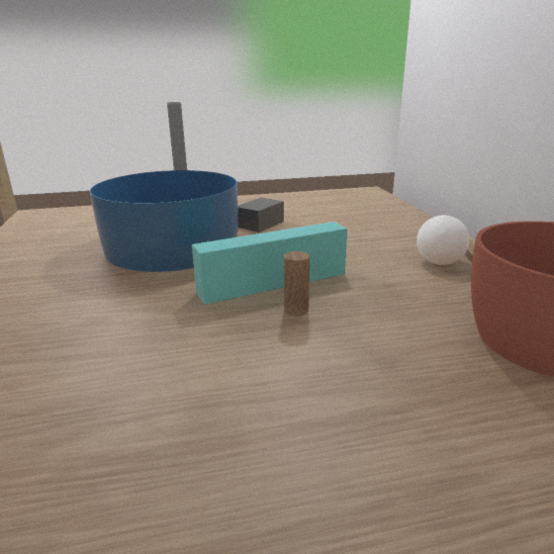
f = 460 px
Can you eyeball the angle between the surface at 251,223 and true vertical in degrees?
0°
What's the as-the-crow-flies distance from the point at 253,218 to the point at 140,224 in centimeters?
22 cm
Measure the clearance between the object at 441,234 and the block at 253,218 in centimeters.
25 cm
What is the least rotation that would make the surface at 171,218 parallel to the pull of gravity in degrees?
1°
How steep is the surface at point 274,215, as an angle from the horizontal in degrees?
90°
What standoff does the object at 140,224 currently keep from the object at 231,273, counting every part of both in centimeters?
7 cm
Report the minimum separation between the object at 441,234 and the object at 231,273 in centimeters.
11 cm
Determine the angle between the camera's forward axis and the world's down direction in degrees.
66°
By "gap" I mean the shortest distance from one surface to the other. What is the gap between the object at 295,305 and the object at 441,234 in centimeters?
19 cm
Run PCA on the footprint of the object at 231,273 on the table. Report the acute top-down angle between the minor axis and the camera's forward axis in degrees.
25°
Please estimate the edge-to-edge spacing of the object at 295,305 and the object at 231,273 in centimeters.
4 cm
